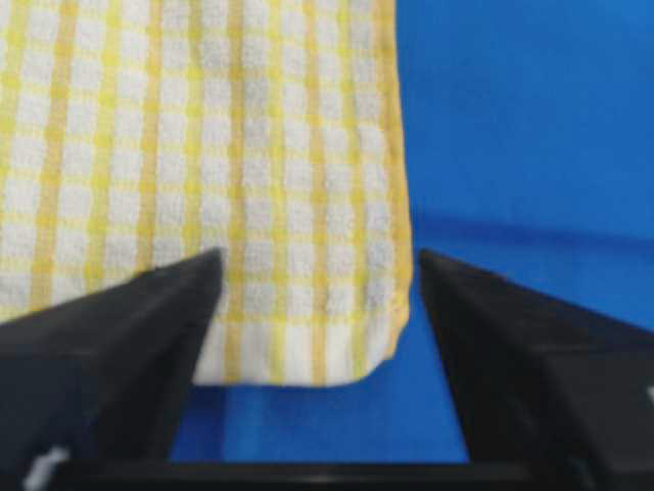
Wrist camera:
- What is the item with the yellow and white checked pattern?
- A cloth towel
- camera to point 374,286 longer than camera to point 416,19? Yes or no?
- No.
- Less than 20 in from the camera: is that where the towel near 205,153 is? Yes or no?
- Yes.
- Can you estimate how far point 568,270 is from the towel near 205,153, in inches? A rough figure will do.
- 5 in.
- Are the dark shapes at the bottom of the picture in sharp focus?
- No, the dark shapes at the bottom are blurry.
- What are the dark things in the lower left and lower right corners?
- The gripper's fingers
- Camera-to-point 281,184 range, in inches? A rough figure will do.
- 7 in.
